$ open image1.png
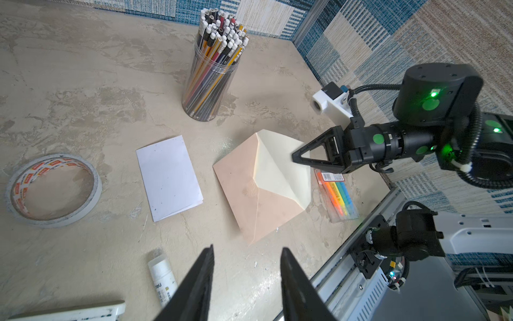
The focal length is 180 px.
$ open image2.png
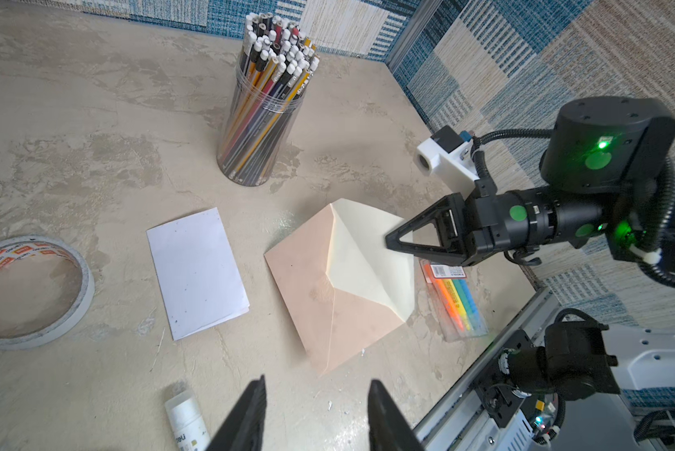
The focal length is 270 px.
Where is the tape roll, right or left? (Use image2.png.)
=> Left.
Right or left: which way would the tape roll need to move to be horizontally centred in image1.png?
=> Right.
